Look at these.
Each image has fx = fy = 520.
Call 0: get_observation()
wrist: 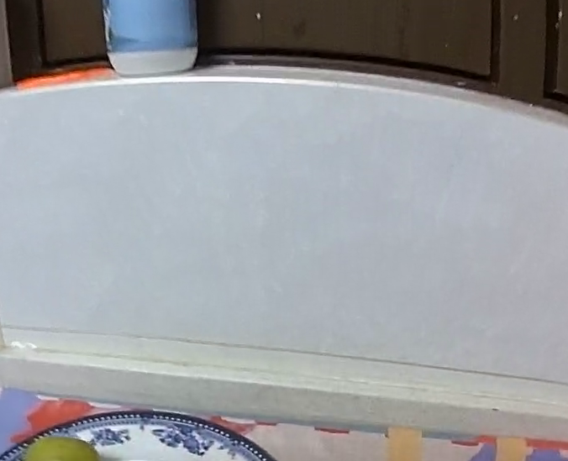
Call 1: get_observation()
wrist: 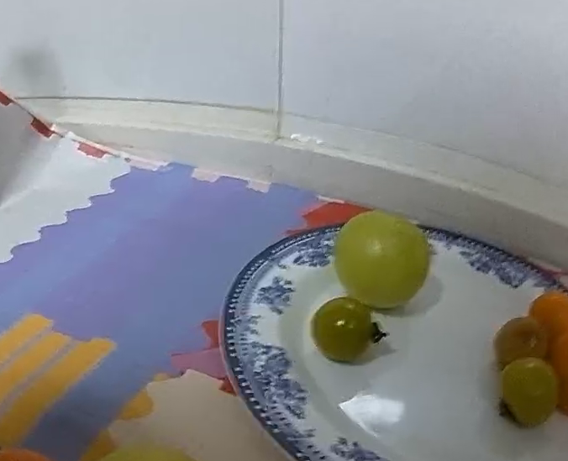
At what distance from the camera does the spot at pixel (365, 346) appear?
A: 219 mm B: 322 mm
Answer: A
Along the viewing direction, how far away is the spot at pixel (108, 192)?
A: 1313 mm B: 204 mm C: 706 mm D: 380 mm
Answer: D
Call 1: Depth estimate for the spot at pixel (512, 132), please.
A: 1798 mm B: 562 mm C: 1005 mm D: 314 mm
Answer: D
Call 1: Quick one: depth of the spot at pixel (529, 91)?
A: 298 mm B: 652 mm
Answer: A
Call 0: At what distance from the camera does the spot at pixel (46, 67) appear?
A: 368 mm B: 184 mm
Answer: A
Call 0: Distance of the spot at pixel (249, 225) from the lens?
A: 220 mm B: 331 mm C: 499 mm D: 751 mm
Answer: B
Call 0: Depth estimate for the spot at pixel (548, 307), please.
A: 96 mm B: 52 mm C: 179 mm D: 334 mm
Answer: D
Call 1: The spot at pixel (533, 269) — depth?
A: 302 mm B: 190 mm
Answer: A
